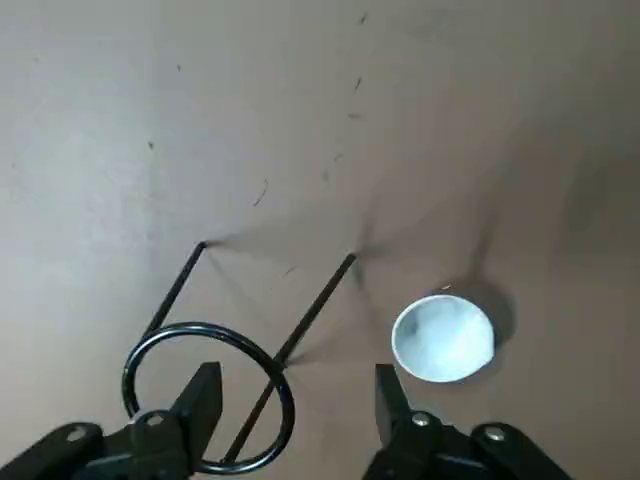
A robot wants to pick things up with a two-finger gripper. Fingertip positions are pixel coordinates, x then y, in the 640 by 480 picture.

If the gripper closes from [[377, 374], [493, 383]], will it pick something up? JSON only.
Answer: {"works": false, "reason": "slips"}

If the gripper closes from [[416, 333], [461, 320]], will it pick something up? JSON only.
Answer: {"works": false, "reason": "too_narrow"}

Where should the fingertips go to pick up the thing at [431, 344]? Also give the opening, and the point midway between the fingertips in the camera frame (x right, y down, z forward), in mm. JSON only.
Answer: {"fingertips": [[378, 340], [502, 312]], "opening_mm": 88, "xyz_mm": [83, 61, 274]}

